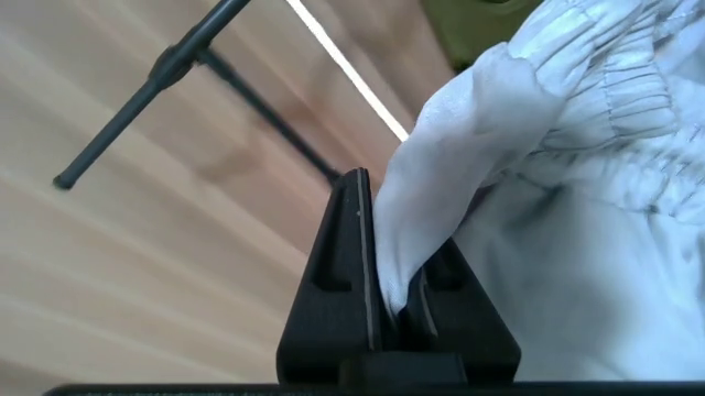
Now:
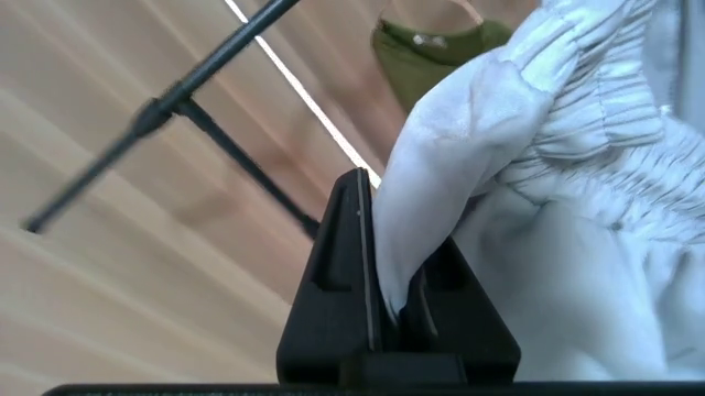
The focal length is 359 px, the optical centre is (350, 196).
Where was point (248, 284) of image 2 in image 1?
[272, 240]
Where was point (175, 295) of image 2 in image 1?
[201, 251]
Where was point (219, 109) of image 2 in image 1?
[237, 59]
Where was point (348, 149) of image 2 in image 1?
[373, 100]
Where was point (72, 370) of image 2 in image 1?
[109, 320]
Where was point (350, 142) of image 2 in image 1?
[375, 93]
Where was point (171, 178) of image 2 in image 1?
[191, 134]
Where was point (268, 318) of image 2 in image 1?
[290, 272]
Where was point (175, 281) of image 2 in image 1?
[201, 237]
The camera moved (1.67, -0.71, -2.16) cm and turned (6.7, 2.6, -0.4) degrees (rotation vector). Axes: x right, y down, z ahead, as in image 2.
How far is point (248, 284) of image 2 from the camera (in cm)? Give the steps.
Same point in image 1: (272, 240)
Lens distortion: small
Without the rotation = (272, 240) rotated by (-6.7, -2.6, 0.4) degrees = (252, 284)
Shift in x = 252 - 248 = 4 px, too small to triangulate
Depth ≈ 84.0 cm
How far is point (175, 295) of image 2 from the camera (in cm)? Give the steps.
Same point in image 1: (201, 251)
Lens distortion: small
Without the rotation = (201, 251) rotated by (-6.7, -2.6, 0.4) degrees = (177, 295)
Shift in x = 177 - 175 = 2 px, too small to triangulate
Depth ≈ 80.2 cm
